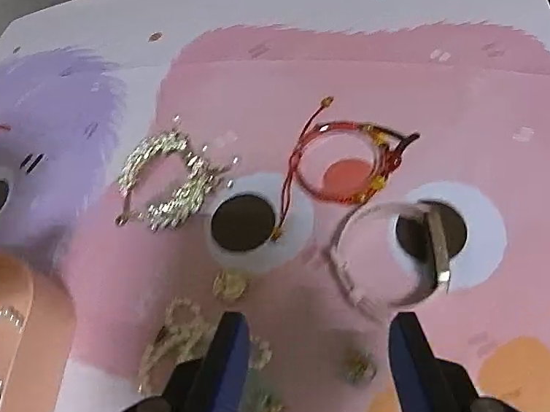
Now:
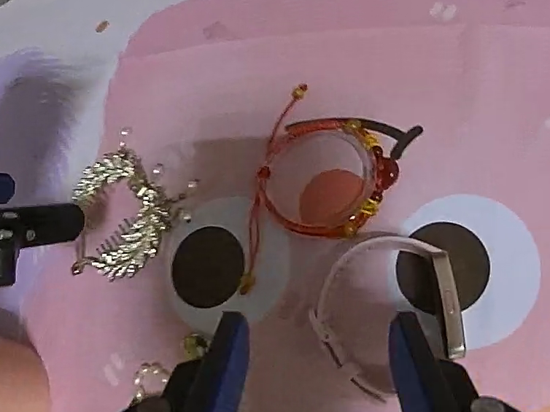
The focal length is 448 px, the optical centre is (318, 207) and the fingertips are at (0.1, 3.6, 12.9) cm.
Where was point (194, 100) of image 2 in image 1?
[239, 99]
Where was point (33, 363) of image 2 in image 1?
[61, 301]
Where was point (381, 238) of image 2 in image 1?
[385, 207]
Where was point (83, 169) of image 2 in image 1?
[137, 142]
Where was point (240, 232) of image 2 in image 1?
[273, 198]
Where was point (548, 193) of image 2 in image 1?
[513, 185]
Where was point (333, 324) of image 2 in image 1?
[344, 267]
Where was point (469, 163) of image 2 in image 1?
[454, 160]
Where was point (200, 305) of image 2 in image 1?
[235, 249]
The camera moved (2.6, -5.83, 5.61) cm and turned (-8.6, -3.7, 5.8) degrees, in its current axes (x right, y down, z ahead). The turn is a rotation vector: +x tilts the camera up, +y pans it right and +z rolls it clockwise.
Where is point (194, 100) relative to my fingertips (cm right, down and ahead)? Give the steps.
Match in image 1: (239, 99)
Lens distortion: small
With the camera's turn undone = (239, 99) rotated by (8.6, 3.7, -5.8) degrees = (251, 34)
Parallax in y = 34 - 100 = -66 px
Pixels from centre = 34 - 207 = -173 px
Depth = (focal length · move down - pixels from centre · move ahead) / parallax = (448 · (-5.83) - (-173) · 5.61) / (-66) = (-2611.84 - (-970.53)) / (-66) = -1641.31 / (-66) = 24.9 cm
Right of the camera ≈ -7.2 cm
Down from the camera ≈ -6.3 cm
From the fingertips = (right, down, depth) - fingertips = (-7.2, -6.3, 24.9) - (0.1, 3.6, 12.9) = (-7.3, -9.9, 12.0) cm
Between the fingers? no
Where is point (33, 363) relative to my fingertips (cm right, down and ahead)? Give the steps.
Match in image 1: (61, 301)
Lens distortion: too large to triangulate
Depth ≈ 21.4 cm
Right of the camera ≈ -16.8 cm
Down from the camera ≈ 9.2 cm
From the fingertips = (right, down, depth) - fingertips = (-16.8, 9.2, 21.4) - (0.1, 3.6, 12.9) = (-16.9, 5.6, 8.5) cm
Between the fingers? no
